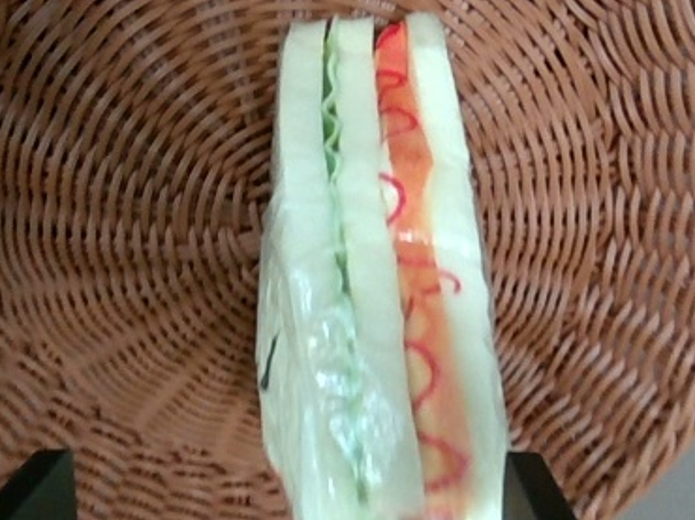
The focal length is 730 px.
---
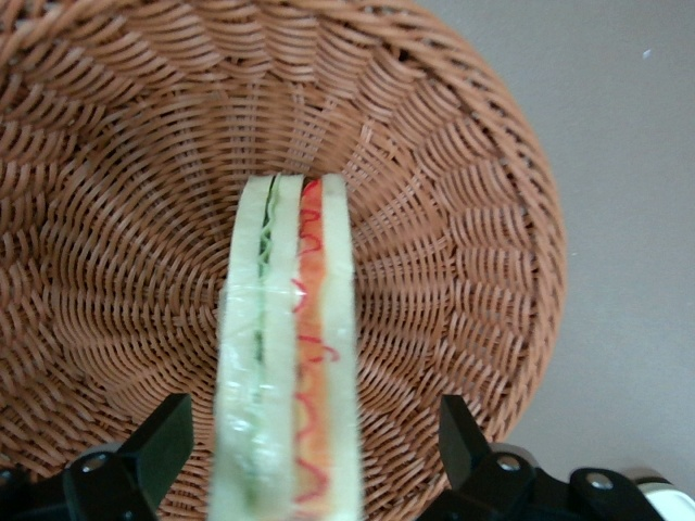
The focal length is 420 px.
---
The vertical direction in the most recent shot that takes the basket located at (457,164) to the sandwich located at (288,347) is down.
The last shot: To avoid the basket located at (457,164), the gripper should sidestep left.
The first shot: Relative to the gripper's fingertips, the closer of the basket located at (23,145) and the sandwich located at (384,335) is the sandwich.
